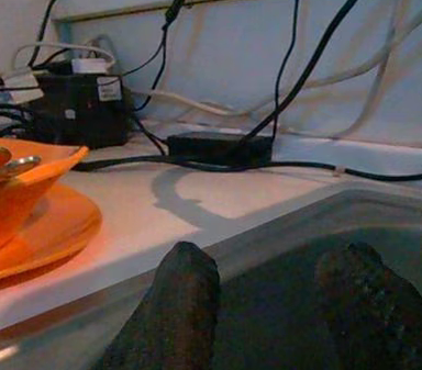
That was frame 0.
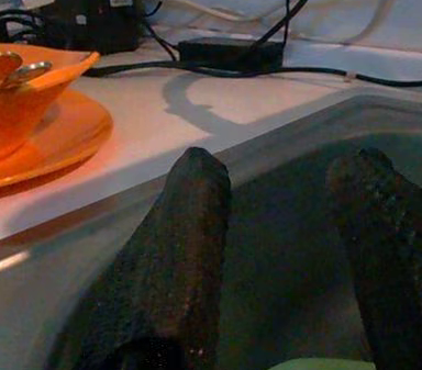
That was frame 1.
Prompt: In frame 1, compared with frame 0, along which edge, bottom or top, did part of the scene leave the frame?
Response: Top

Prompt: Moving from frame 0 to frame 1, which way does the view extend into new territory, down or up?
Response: Down

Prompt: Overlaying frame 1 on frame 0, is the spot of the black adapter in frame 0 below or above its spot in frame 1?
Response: Below

